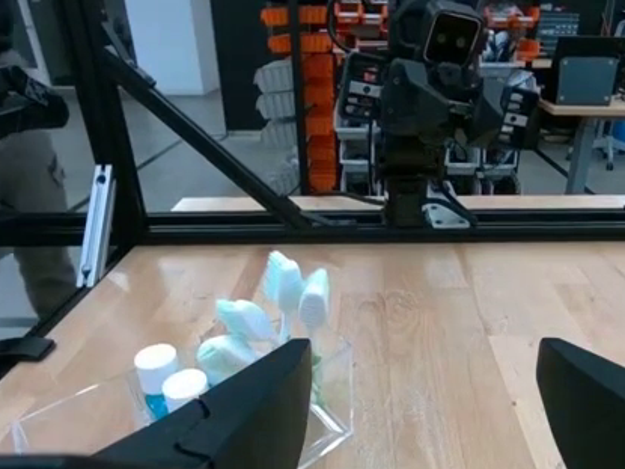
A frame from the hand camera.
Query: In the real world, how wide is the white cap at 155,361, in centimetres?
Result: 2.1 cm
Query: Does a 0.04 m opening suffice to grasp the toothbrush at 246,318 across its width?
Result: Yes
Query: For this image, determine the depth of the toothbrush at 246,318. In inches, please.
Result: 8.2 in
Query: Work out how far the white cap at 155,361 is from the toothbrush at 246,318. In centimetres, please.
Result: 9.1 cm
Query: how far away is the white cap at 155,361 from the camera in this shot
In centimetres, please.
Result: 26.5 cm
